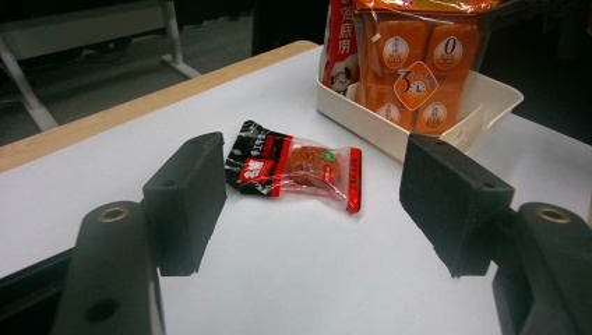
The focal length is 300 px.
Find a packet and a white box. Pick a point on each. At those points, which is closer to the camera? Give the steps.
Packet: pixel (278, 162), depth ~ 35.0 cm
White box: pixel (490, 99), depth ~ 39.5 cm
Comparison: 35.0 < 39.5
Answer: packet
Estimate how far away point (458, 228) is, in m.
0.078
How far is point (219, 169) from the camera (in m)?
0.099
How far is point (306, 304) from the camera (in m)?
0.250
